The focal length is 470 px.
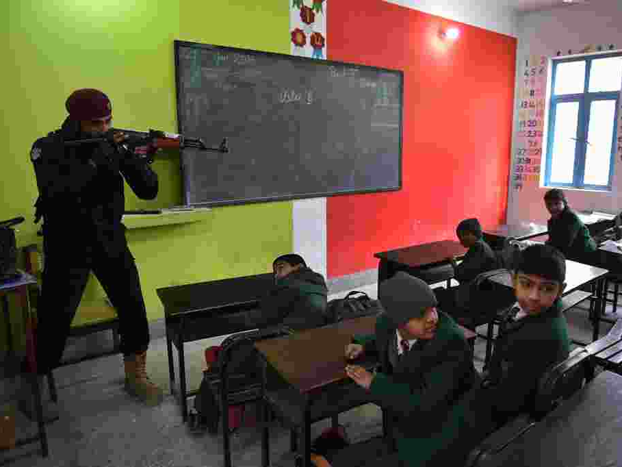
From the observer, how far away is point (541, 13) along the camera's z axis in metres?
6.13

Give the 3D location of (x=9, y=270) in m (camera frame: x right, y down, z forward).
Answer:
(-1.32, 0.16, 2.07)

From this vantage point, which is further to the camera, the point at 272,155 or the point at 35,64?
the point at 272,155

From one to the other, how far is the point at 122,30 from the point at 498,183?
5244 mm

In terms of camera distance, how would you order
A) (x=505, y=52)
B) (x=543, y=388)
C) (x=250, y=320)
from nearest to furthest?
(x=543, y=388), (x=250, y=320), (x=505, y=52)

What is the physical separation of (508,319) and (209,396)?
60.3 inches

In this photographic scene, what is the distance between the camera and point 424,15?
5.11 metres

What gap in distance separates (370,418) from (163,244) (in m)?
2.00

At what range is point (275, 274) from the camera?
2460mm

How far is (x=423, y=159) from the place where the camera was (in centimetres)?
543

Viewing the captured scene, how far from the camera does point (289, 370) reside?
5.11ft

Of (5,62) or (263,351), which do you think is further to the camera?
(5,62)

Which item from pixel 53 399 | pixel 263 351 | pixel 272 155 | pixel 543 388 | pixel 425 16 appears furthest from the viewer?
pixel 425 16

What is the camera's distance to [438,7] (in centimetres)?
521

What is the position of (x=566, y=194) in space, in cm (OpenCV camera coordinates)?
(344, -53, 618)

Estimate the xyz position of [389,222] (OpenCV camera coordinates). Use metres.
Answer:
(0.88, -0.13, 5.20)

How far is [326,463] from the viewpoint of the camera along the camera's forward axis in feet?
5.14

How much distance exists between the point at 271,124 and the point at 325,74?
30.9 inches

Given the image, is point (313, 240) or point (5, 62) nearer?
point (5, 62)

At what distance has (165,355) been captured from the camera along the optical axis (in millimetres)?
3339

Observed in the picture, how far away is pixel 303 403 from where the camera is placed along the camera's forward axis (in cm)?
152

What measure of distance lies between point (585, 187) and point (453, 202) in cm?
187

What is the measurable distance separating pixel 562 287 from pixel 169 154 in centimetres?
284
